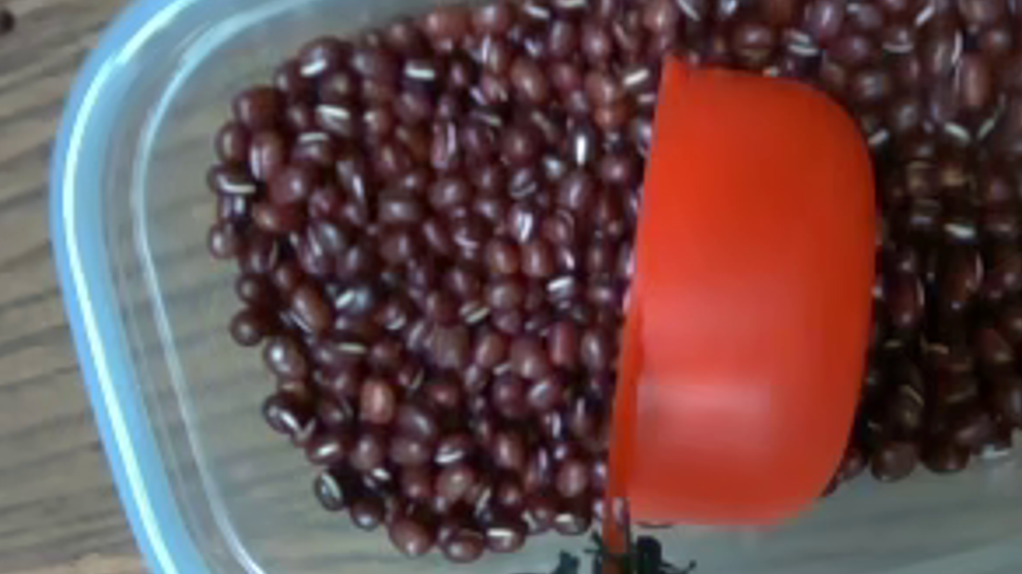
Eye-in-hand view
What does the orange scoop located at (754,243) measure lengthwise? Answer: It's about 56 millimeters long.
